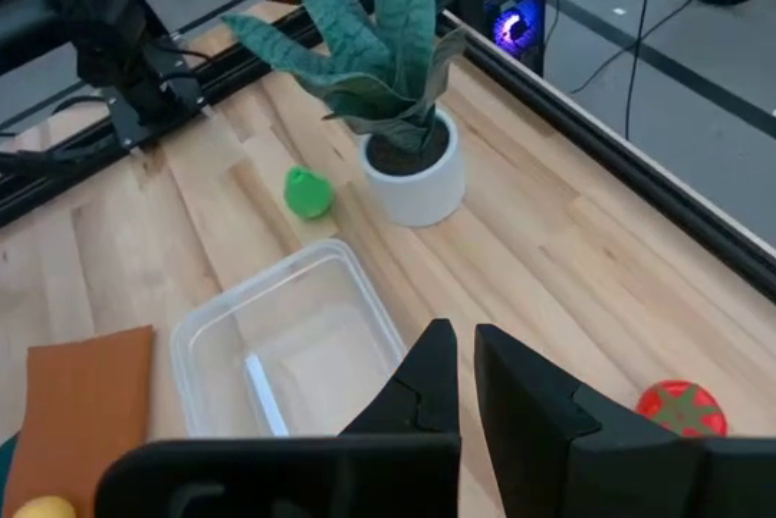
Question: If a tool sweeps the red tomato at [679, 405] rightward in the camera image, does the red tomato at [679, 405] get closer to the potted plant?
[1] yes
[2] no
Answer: 2

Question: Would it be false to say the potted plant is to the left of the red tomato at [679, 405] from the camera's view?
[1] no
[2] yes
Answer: 1

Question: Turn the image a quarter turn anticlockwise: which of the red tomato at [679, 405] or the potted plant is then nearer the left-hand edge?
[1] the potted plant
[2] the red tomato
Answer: 1

